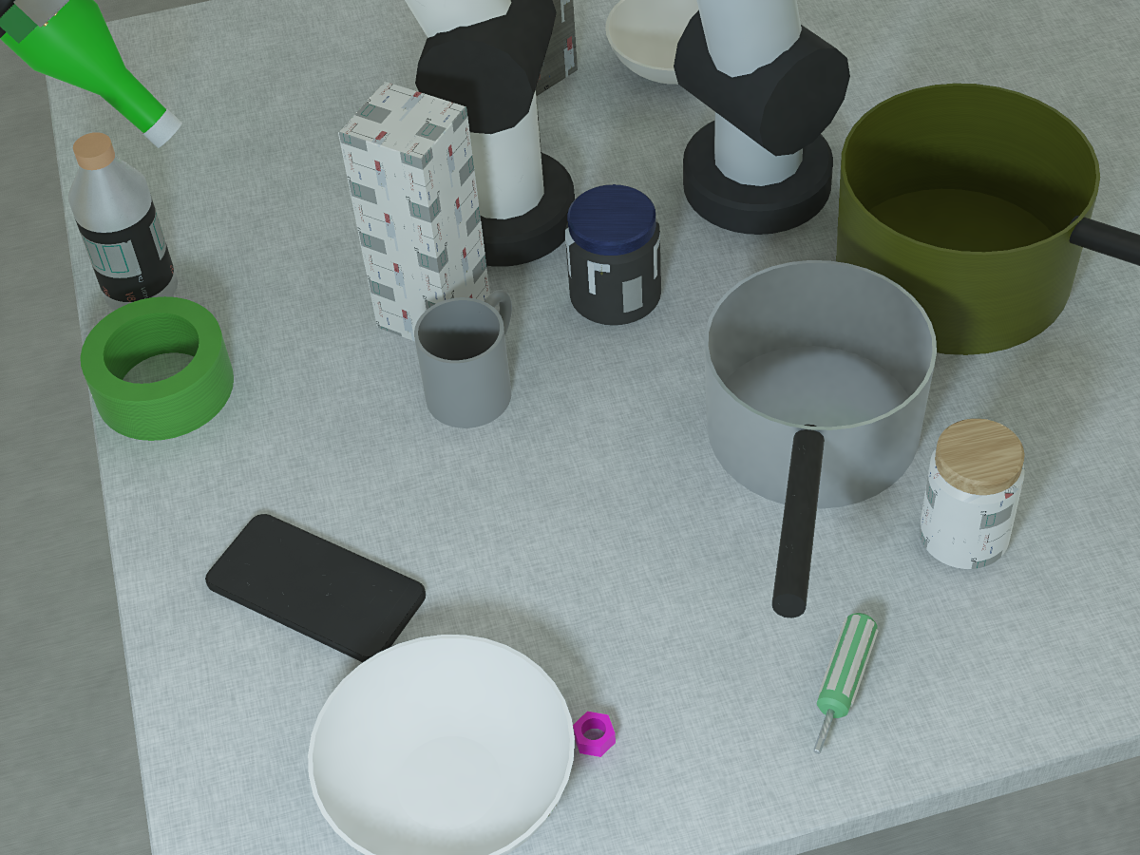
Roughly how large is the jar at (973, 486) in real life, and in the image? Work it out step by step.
True size ≈ 11.1 cm
Edges: (960, 567), (985, 419)
Size in pixels = √((985 − 960)² + (567 − 419)²) = 150 px
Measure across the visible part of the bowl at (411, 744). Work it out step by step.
True size ≈ 17.3 cm
Edges: (310, 744), (573, 744)
Size in pixels = 573 − 310 = 263 px
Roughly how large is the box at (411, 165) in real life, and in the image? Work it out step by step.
True size ≈ 17.3 cm
Edges: (395, 84), (438, 302)
Size in pixels = √((438 − 395)² + (302 − 84)²) = 222 px
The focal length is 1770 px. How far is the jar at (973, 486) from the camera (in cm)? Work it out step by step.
Distance from the camera = focal length × true size / size in pixels = 1770 × 11.1 / 150 = 131.0 cm
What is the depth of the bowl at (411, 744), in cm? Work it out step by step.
Distance from the camera = focal length × true size / size in pixels = 1770 × 17.3 / 263 = 116.4 cm
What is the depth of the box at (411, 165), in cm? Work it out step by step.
Distance from the camera = focal length × true size / size in pixels = 1770 × 17.3 / 222 = 137.9 cm
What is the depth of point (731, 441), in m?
1.31
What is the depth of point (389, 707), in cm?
121.1
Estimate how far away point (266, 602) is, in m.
1.28
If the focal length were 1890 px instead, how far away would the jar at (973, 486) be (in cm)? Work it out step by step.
Distance from the camera = focal length × true size / size in pixels = 1890 × 11.1 / 150 = 139.9 cm
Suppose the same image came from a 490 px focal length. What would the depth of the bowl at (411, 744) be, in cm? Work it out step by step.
Distance from the camera = focal length × true size / size in pixels = 490 × 17.3 / 263 = 32.2 cm
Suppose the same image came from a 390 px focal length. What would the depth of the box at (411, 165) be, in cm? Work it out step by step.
Distance from the camera = focal length × true size / size in pixels = 390 × 17.3 / 222 = 30.4 cm
